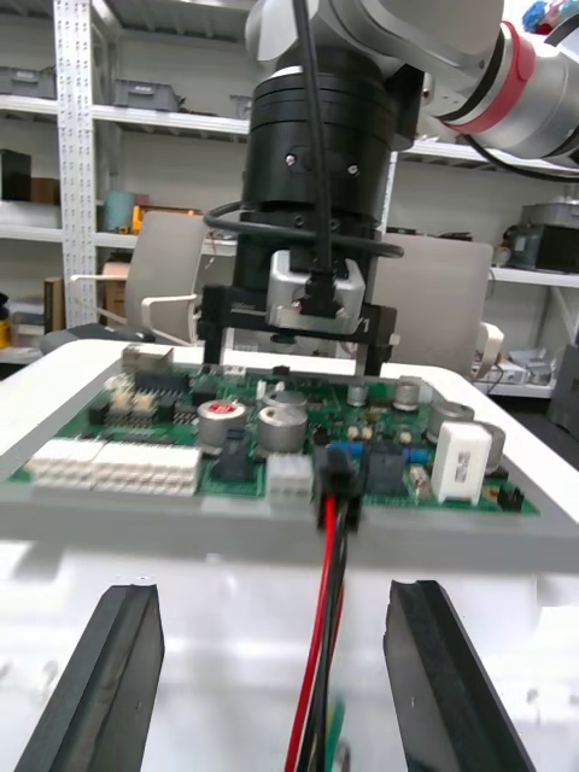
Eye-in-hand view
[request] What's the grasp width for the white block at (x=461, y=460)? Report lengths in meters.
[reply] I'd put it at 0.016 meters.
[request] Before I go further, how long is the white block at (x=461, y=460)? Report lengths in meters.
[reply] It's 0.025 meters long.
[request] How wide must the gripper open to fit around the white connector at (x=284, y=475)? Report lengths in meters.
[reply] Probably around 0.015 meters.
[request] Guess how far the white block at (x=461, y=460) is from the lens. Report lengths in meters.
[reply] The white block at (x=461, y=460) sits about 0.156 meters away.
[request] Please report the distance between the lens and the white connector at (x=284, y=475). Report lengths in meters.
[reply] Looks like 0.151 meters.
